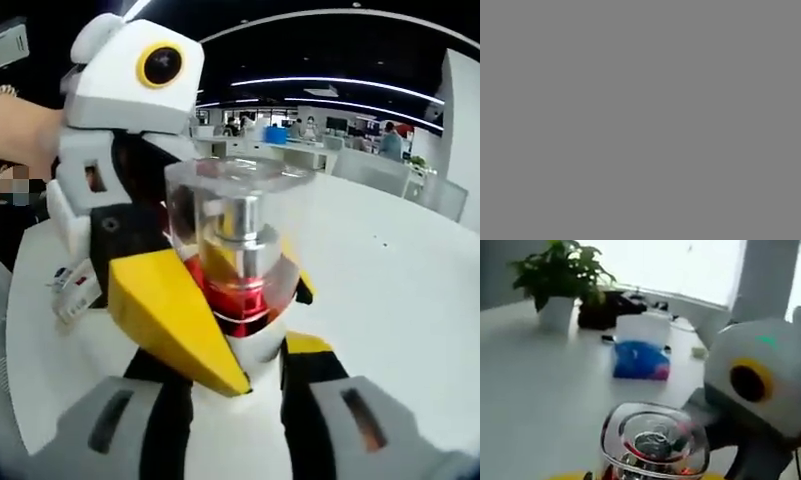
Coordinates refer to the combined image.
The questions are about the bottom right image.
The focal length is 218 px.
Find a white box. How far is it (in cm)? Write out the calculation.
Location: (644, 327)
Opposite edges: (617, 323), (668, 330)
Size in the image = √((668 − 617)² + (330 − 323)²) = 51 px
Real size ≈ 12.3 cm
Depth = focal length × real size / size in the image = 218 × 12.3 / 51 = 52.6 cm
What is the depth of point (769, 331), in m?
0.097
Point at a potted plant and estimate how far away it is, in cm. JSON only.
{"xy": [555, 282], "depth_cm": 63.0}
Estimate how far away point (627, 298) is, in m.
1.222
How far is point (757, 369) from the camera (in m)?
0.096
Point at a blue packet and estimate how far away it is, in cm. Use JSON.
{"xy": [640, 359], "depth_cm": 48.1}
